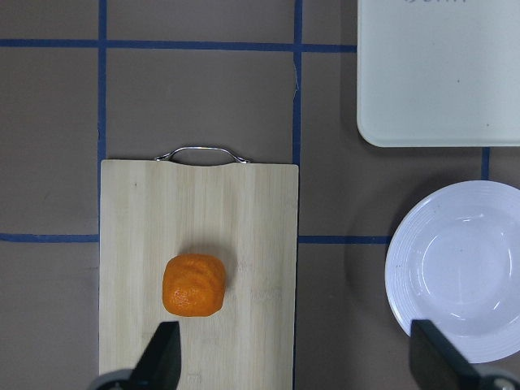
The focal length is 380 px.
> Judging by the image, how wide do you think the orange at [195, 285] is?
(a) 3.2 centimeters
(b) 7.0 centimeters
(b) 7.0 centimeters
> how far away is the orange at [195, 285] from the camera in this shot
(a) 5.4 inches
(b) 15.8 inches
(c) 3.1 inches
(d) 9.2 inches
(b) 15.8 inches
